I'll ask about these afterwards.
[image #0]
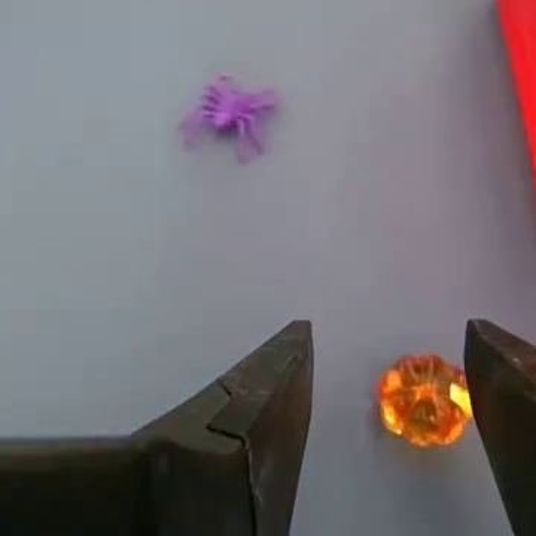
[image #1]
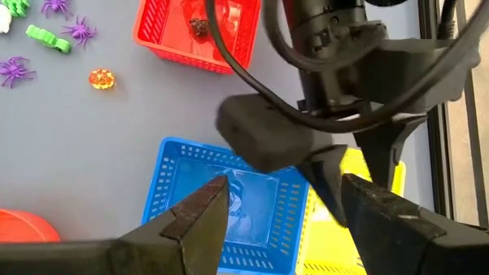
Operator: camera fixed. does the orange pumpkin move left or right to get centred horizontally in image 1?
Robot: Right.
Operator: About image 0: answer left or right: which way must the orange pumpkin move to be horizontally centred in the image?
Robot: Left.
